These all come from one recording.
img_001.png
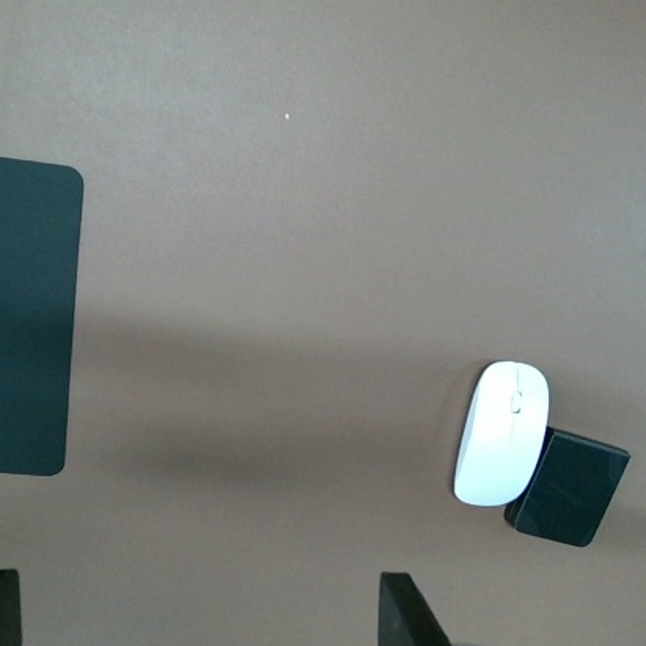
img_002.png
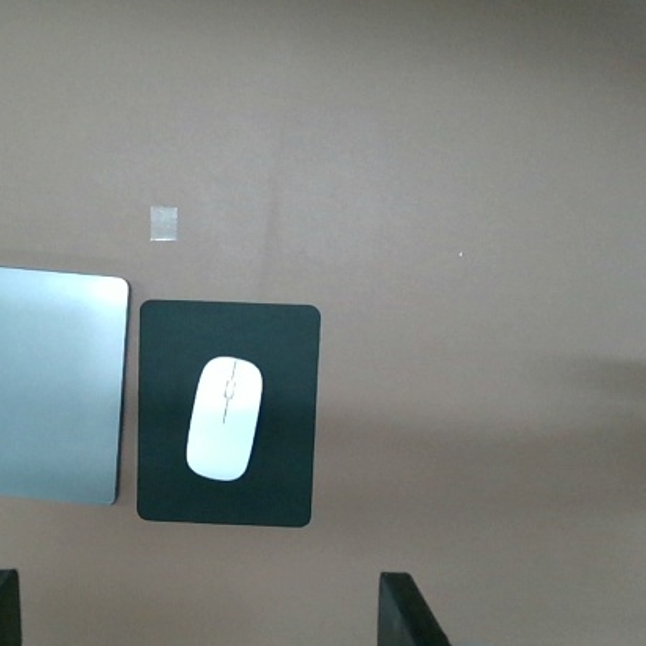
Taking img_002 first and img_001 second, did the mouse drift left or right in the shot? right
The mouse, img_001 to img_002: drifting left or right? left
